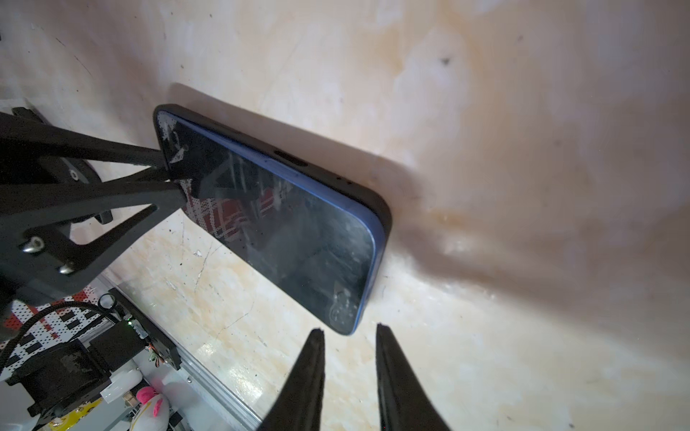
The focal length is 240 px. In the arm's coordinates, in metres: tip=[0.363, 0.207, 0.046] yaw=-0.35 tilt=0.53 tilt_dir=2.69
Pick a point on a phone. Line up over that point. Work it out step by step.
Phone: pixel (303, 223)
Spot straight below the gripper: (380, 291)
Offset right in the picture ≈ -0.031 m
Offset up in the picture ≈ 0.036 m
Picture right, in the arm's axes = (cos(yaw), sin(yaw)) = (cos(-0.35), sin(-0.35)) = (0.939, -0.343)
Picture up, in the arm's axes = (-sin(yaw), cos(yaw)) = (0.343, 0.939)
Move = offset right * picture right + offset up * picture up = -0.031 * (0.939, -0.343) + 0.036 * (0.343, 0.939) = (-0.017, 0.044) m
Target = tip + move = (0.363, 0.207) + (-0.017, 0.044) = (0.346, 0.251) m
Length of the move = sqrt((-0.017)^2 + 0.044^2) = 0.047 m
Already lined up (within 0.02 m)? 0.047 >= 0.02, so no
